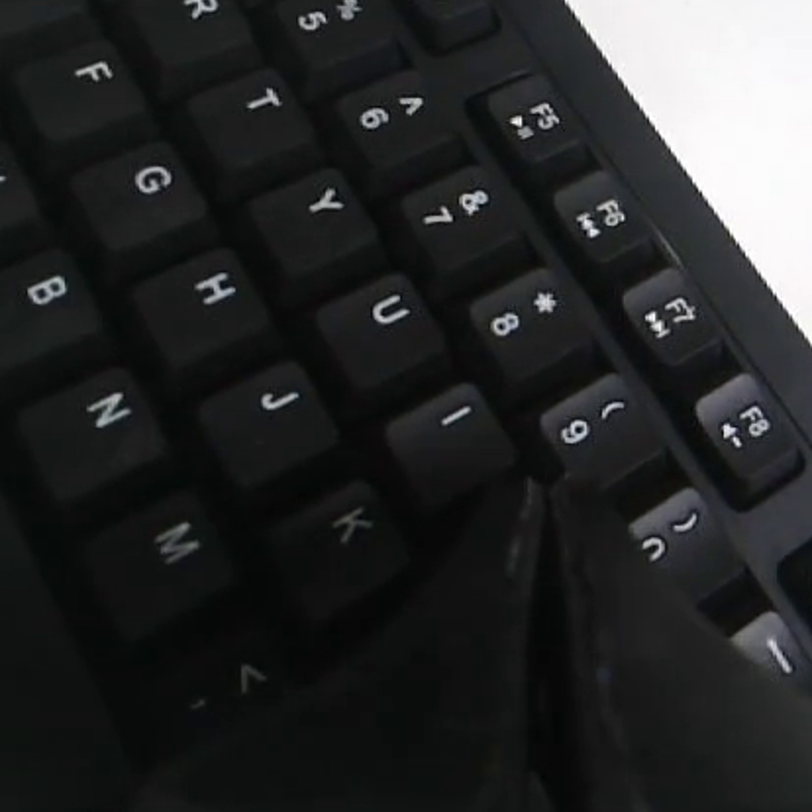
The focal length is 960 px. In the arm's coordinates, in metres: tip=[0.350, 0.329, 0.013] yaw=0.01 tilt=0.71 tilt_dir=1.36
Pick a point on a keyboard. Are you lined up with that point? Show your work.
Keyboard: at (203, 289)
Spot straight below the gripper: (531, 603)
Gap right in the picture ~ -0.047 m
Gap up in the picture ~ 0.040 m
Picture right, in the arm's axes = (cos(yaw), sin(yaw)) = (cos(0.01), sin(0.01)) = (1.000, 0.010)
Picture up, in the arm's axes = (-sin(yaw), cos(yaw)) = (-0.010, 1.000)
Move = gap right * picture right + gap up * picture up = -0.047 * (1.000, 0.010) + 0.040 * (-0.010, 1.000) = (-0.047, 0.040) m
Target = tip + move = (0.350, 0.329) + (-0.047, 0.040) = (0.303, 0.369) m
Length of the move = sqrt((-0.047)**2 + 0.040**2) = 0.062 m
Lined up (within 0.02 m)? 0.062 >= 0.02, so no
